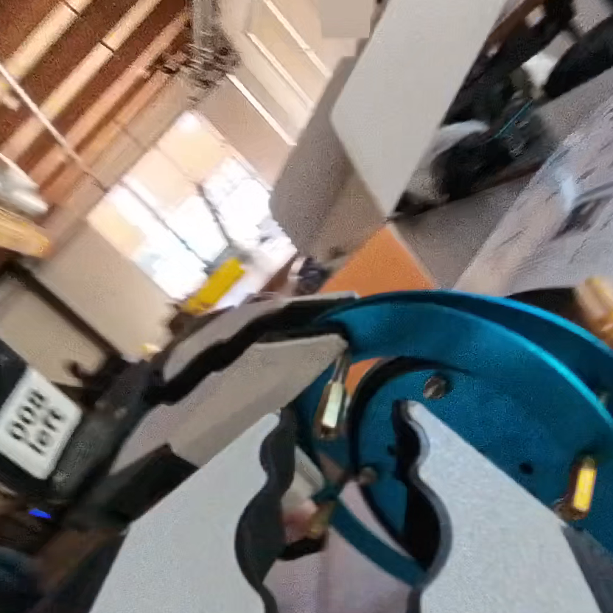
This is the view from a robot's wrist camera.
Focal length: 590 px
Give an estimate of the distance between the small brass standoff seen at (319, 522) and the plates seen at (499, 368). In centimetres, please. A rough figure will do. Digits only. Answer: 9
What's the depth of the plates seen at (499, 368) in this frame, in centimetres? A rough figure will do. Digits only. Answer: 15
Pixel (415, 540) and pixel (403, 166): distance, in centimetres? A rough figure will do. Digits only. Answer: 45
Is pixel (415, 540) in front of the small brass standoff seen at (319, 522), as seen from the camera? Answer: Yes
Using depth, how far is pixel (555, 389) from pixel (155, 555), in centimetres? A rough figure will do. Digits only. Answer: 10
